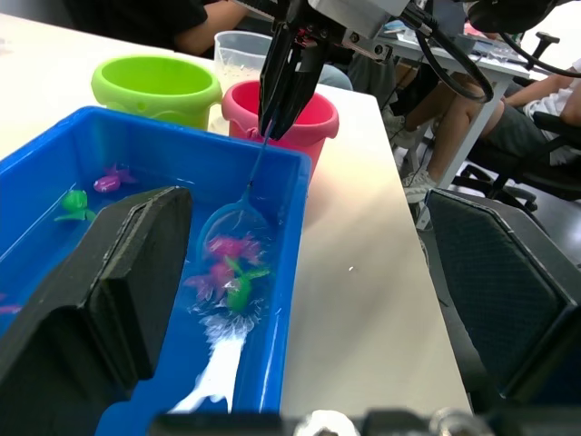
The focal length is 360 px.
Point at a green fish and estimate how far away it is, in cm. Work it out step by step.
Position in the image: (73, 203)
Edges: (75, 190), (75, 219)
Apparent size = 219 - 190 = 29 px
True size: about 2.3 cm
Depth = focal length * true size / apparent size = 360 * 2.3 / 29 = 28.6 cm
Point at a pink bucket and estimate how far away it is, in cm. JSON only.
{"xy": [237, 106], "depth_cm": 30.3}
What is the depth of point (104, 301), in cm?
5.6
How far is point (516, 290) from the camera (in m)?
0.064
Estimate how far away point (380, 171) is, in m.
0.462
